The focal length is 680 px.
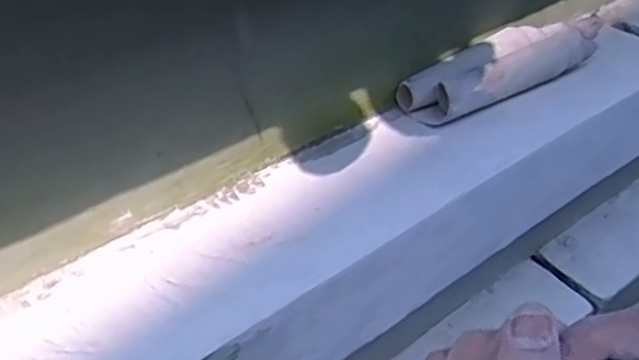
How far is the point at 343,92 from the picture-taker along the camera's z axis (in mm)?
400

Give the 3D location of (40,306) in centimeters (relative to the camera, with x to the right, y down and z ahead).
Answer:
(-12.9, 5.8, 32.2)

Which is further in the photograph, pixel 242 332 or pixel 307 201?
pixel 307 201

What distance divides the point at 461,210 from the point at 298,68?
11.8 cm

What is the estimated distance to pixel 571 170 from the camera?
0.456m

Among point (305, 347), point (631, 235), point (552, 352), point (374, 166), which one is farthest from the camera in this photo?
point (631, 235)

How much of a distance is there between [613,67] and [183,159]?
31.1 centimetres

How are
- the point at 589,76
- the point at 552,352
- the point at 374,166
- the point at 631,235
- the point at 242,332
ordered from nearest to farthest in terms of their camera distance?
the point at 552,352 → the point at 242,332 → the point at 374,166 → the point at 589,76 → the point at 631,235

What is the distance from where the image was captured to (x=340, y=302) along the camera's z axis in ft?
1.156

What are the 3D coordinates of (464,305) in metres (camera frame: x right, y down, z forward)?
(0.141, 0.122, 0.664)

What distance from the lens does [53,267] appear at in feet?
1.100

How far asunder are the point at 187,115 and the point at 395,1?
0.139 metres

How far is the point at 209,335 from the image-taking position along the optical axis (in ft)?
1.011

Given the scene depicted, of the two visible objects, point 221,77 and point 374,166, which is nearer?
point 221,77

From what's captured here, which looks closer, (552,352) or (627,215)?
(552,352)

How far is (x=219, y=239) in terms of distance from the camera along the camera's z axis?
0.352m

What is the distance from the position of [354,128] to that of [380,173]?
1.75 inches

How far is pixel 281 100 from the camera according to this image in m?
0.370

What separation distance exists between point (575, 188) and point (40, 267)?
0.337 m

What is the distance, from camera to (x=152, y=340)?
0.306 m

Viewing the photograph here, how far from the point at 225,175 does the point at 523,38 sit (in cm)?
21.9

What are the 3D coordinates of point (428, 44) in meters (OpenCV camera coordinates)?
(0.069, -0.086, 0.430)

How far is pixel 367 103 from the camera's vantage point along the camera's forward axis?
42.0cm
